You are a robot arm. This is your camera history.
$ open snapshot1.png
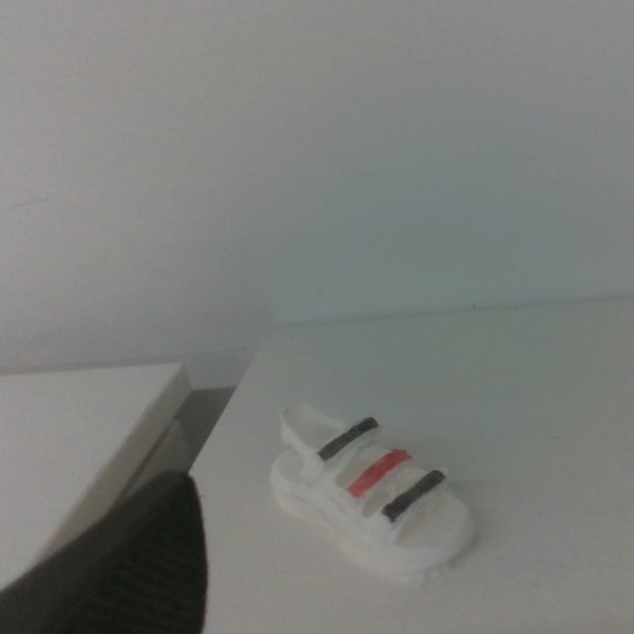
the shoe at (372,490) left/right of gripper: left
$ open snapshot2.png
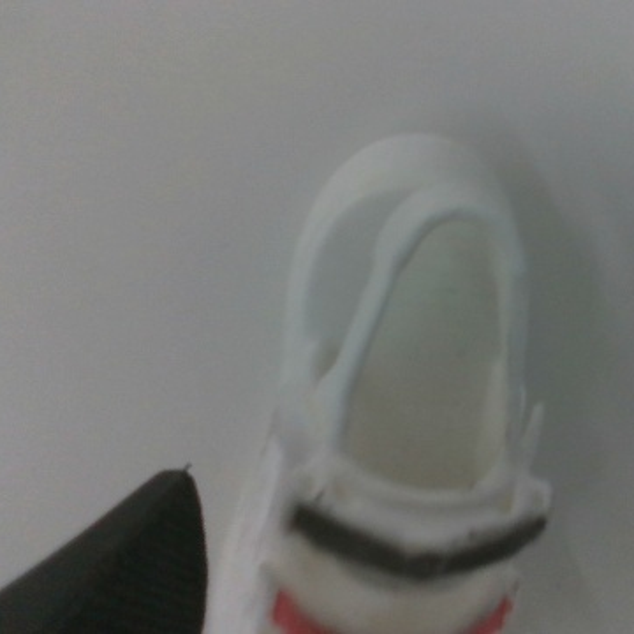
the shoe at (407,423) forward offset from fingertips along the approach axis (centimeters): 5.1
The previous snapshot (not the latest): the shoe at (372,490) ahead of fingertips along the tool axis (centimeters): 22.6
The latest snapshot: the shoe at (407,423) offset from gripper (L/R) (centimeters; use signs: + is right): -0.8
